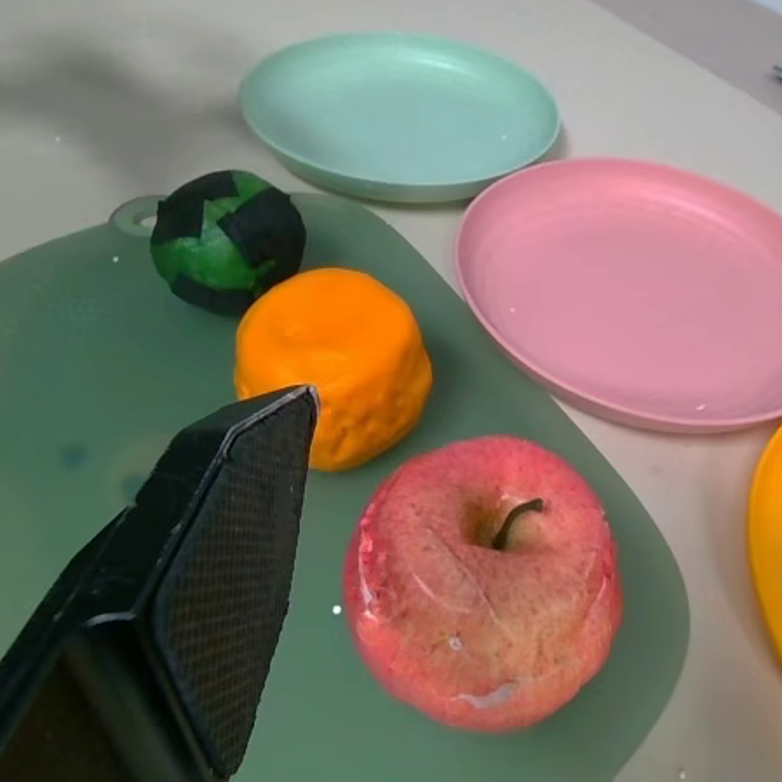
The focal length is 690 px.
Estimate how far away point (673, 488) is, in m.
0.27
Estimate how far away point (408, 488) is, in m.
0.18
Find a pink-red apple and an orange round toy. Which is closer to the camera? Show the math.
Pink-red apple: at (485, 589), depth ≈ 16.4 cm
Orange round toy: at (330, 330), depth ≈ 23.2 cm
Compare the depths: 16.4 < 23.2
Answer: pink-red apple
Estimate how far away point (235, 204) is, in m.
0.28
